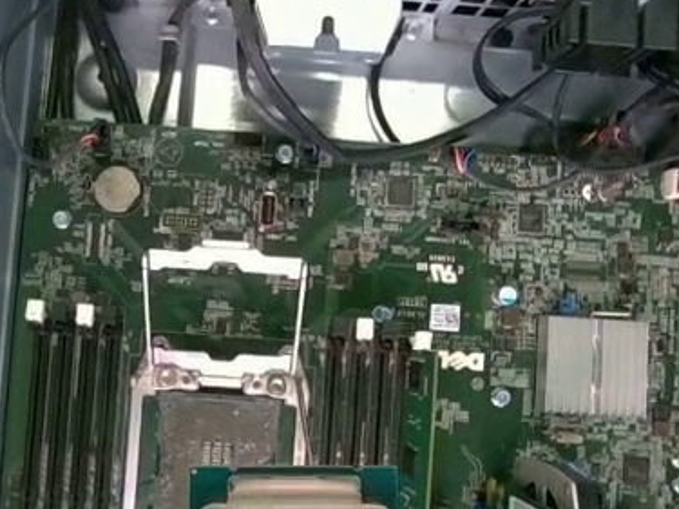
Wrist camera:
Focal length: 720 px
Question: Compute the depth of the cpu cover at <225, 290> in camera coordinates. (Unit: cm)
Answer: Roughly 31.0 centimeters from the viewpoint.

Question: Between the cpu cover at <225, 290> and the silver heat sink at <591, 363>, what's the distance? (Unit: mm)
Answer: I'd say 157 millimeters.

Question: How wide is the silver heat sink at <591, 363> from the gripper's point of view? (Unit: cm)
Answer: I'd estimate 4.6 centimeters.

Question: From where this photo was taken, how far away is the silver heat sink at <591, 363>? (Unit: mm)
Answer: 301 millimeters or so.

